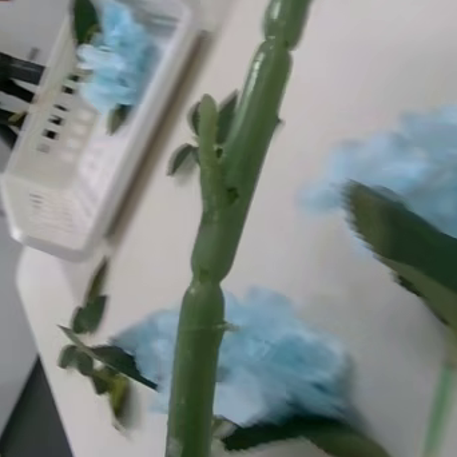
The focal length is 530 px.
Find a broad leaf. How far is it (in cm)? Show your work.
Pixel: (342, 441)
Opposite edges: (235, 429), (381, 446)
Size in the image = sqrt((381 - 235)^2 + (446 - 429)^2) = 147 px
Real size ≈ 8.3 cm
Distance from the camera = focal length * real size / size in the image = 530 * 8.3 / 147 = 29.9 cm
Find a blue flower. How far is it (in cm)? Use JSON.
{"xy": [266, 361], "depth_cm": 30.5}
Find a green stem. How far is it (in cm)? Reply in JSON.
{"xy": [442, 400], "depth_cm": 27.6}
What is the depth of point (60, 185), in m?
0.895
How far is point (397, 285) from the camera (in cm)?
31.9
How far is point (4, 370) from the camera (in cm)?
303.3
